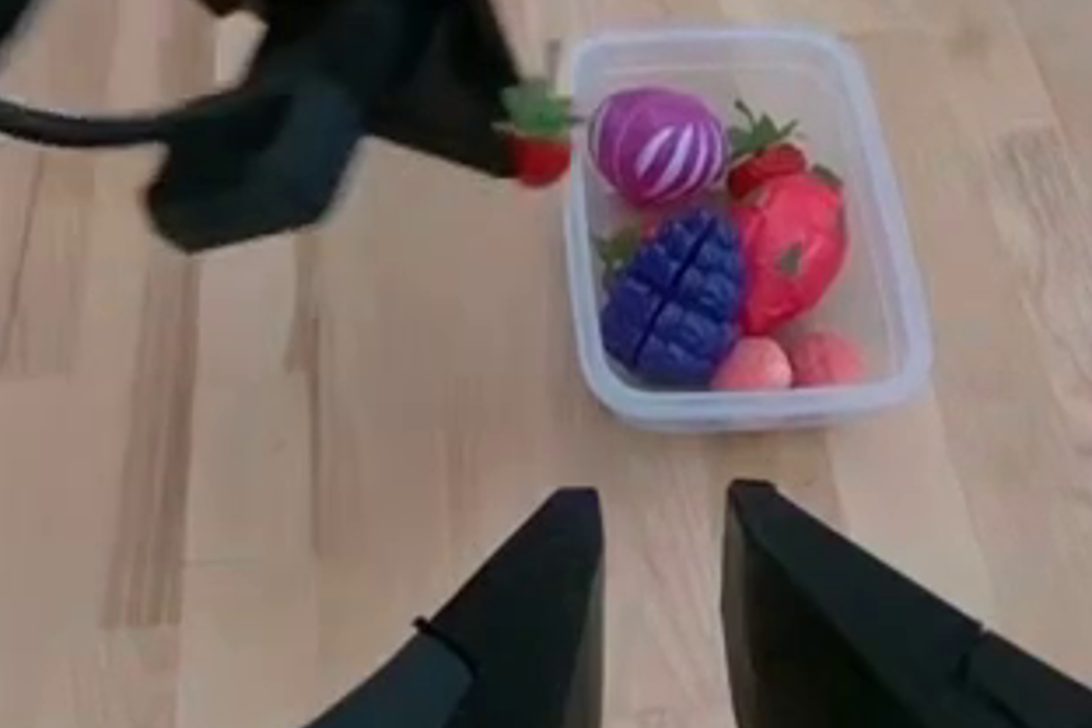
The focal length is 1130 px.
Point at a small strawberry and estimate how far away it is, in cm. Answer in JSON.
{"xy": [537, 110], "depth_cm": 35.7}
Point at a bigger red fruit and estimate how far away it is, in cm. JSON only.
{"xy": [789, 222], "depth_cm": 41.0}
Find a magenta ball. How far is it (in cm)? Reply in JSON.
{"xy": [656, 127], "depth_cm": 43.2}
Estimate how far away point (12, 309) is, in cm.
44.2
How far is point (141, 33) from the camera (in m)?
0.518
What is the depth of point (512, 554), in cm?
8.8
